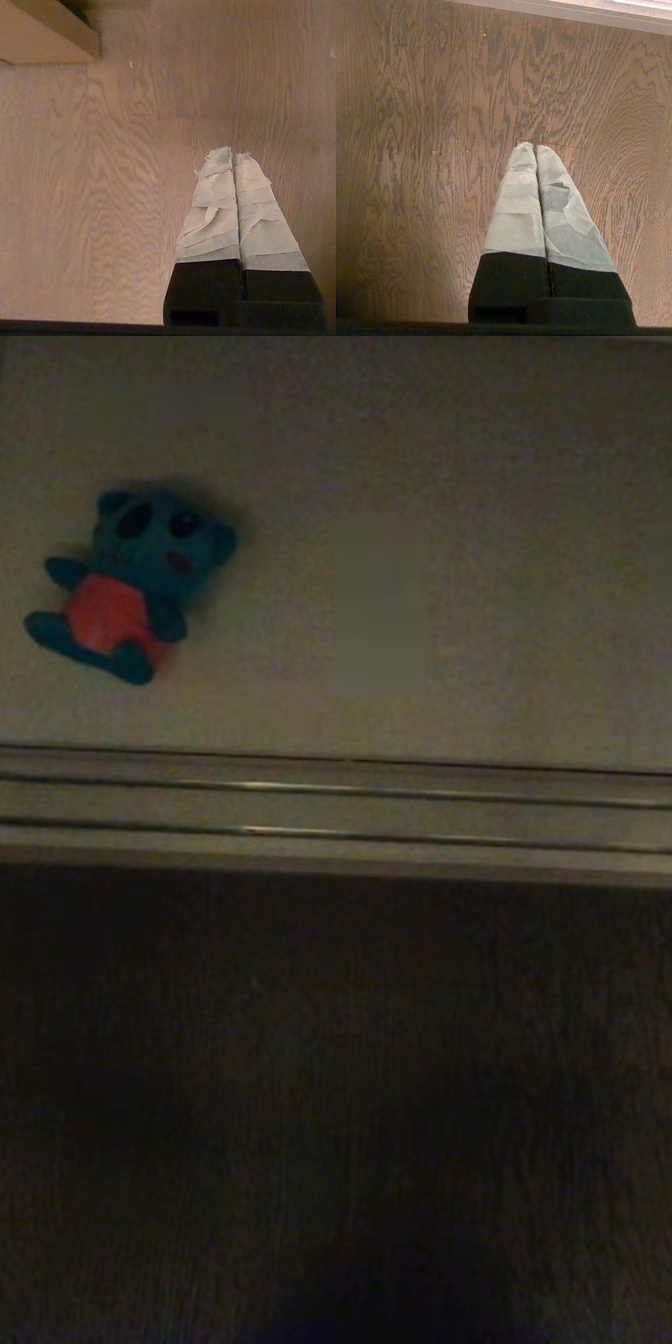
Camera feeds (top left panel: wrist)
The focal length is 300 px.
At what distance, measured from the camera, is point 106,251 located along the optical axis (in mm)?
577

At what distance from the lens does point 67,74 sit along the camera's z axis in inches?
21.90

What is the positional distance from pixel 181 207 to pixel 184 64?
250mm

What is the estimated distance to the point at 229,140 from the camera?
519 millimetres

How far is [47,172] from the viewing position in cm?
57.9

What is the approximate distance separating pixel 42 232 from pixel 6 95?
0.259 meters

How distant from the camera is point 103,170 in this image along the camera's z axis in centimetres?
56.1

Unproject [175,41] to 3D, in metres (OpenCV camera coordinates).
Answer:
(0.013, -0.217, 0.521)

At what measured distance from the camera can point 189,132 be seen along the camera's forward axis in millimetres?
530

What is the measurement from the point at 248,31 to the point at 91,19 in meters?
0.271

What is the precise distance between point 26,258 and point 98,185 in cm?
20.6

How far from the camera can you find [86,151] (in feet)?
1.847

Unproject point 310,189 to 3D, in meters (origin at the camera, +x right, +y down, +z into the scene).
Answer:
(0.250, 0.037, 0.505)

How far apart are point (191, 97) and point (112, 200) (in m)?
0.233

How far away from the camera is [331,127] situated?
49.0cm

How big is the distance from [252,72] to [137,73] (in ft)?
0.653

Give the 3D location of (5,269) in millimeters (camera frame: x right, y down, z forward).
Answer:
(-310, 198, 615)

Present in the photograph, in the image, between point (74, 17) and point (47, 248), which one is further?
point (47, 248)

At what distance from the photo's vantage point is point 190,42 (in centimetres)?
51.7
